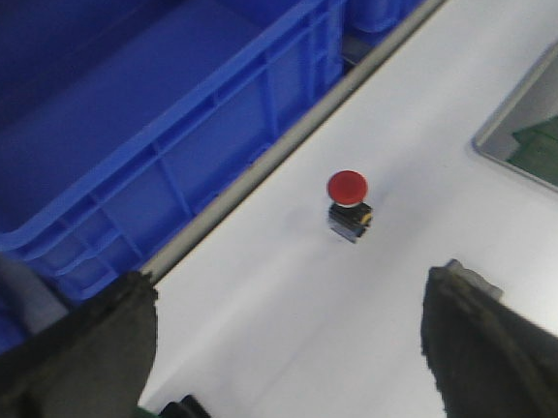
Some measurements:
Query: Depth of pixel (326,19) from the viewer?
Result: 47.0 centimeters or so.
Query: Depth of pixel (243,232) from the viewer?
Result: 52.1 centimeters or so.
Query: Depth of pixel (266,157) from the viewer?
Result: 53.5 centimeters or so.
